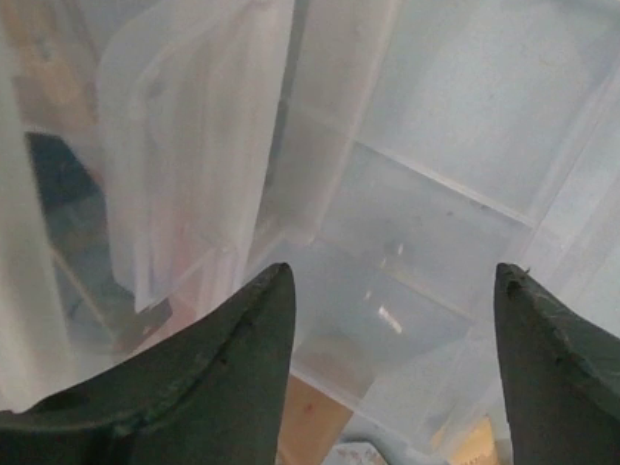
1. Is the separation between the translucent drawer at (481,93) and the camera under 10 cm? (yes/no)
no
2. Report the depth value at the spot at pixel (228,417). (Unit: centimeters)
about 9.5 cm
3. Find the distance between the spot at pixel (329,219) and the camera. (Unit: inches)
about 10.8 in
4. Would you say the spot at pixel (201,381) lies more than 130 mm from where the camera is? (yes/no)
no
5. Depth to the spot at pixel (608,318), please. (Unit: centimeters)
about 22.2 cm
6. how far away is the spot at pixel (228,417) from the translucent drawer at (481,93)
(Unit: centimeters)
about 13.9 cm
